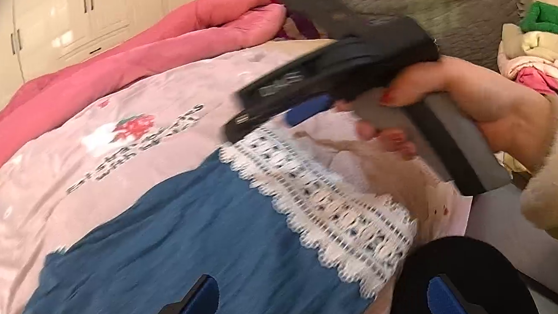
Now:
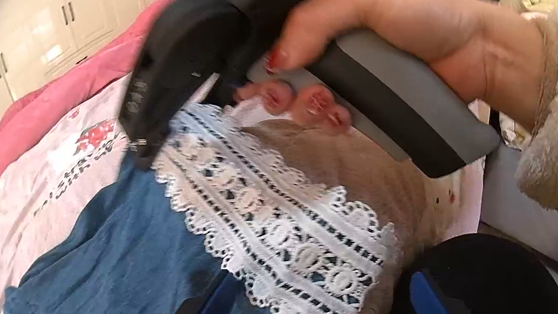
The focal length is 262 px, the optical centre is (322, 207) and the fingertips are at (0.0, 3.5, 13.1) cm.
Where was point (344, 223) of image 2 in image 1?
[386, 217]
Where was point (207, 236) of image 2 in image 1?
[288, 216]
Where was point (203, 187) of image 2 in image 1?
[288, 182]
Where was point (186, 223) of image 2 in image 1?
[272, 203]
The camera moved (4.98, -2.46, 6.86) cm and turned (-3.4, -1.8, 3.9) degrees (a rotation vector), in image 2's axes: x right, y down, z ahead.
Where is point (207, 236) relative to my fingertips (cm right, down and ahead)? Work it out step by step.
Same point in image 1: (288, 216)
Lens distortion: too large to triangulate
Depth ≈ 14.9 cm
Right of the camera ≈ -7.0 cm
Down from the camera ≈ 1.8 cm
Offset = (right, down, depth) - fingertips = (-7.0, 1.8, 14.9) - (0.0, 3.5, 13.1) = (-7.0, -1.7, 1.8) cm
Between the fingers? no
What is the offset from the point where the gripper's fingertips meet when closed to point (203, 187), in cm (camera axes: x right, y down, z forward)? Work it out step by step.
Same point in image 1: (288, 182)
Lens distortion: too large to triangulate
Depth ≈ 16.4 cm
Right of the camera ≈ -8.0 cm
Down from the camera ≈ -1.4 cm
Offset = (right, down, depth) - fingertips = (-8.0, -1.4, 16.4) - (0.0, 3.5, 13.1) = (-8.0, -4.9, 3.3) cm
Between the fingers? no
